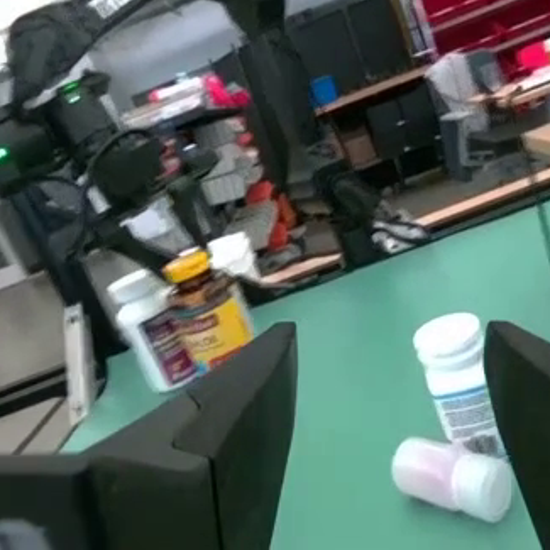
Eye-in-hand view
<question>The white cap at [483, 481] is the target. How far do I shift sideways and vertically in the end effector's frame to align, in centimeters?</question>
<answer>right by 6.5 centimeters / down by 15.8 centimeters</answer>
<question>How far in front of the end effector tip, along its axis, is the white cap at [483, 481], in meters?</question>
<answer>approximately 0.128 meters</answer>
